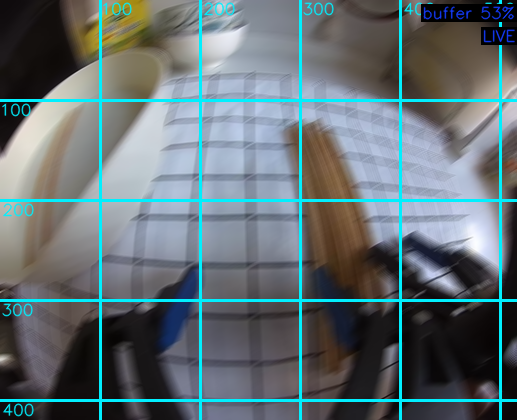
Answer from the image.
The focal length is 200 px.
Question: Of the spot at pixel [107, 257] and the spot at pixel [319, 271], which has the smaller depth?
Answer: the spot at pixel [319, 271]

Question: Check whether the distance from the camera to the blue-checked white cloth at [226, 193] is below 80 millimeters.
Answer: no

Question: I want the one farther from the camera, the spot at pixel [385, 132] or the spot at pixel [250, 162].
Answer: the spot at pixel [385, 132]

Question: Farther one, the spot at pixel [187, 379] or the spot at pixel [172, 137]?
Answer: the spot at pixel [172, 137]

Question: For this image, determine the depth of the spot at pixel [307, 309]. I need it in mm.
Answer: 140 millimeters

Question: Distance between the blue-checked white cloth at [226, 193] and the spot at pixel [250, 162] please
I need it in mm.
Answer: 40 millimeters

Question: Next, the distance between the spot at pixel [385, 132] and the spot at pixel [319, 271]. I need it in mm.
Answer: 252 millimeters

